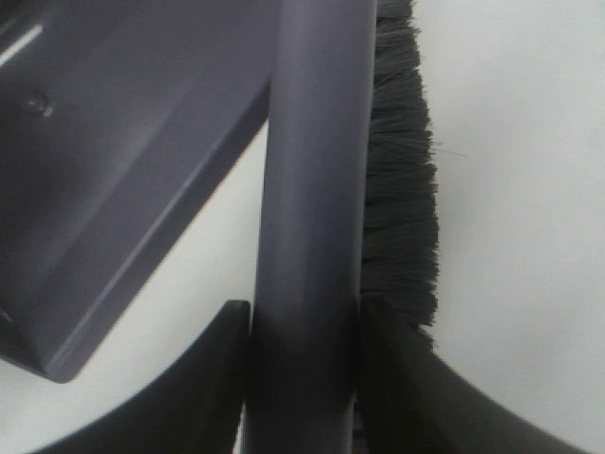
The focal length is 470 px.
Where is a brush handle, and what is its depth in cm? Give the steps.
Location: (308, 237)
Edges: (261, 224), (361, 230)
Apparent span = sqrt((361 - 261)^2 + (230 - 224)^2) = 100 px
True span: about 2.4 cm
Distance from the camera = focal length * true span / apparent span = 470 * 2.4 / 100 = 11.3 cm
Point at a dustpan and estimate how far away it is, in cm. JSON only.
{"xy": [104, 160], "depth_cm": 18.0}
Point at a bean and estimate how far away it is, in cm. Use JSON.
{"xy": [37, 104], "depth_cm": 17.7}
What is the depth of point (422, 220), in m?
0.19
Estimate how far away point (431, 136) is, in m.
0.19
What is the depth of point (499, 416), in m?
0.07
